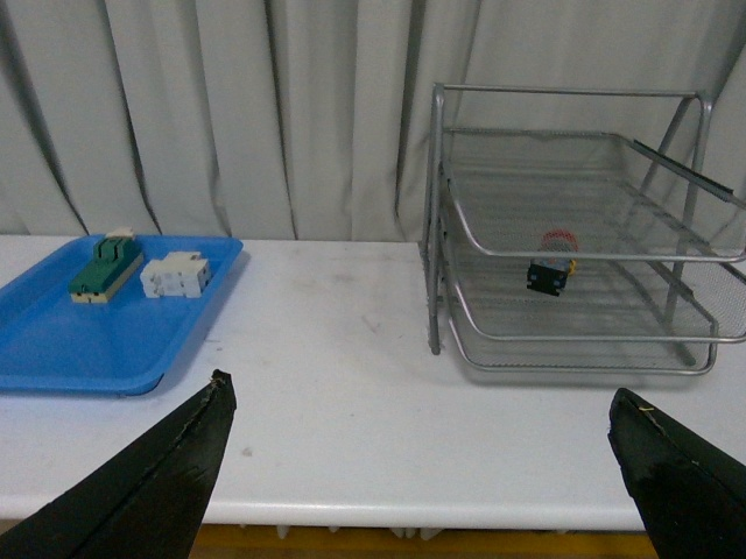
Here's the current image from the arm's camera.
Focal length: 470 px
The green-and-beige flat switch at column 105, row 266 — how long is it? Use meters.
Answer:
0.118 m.
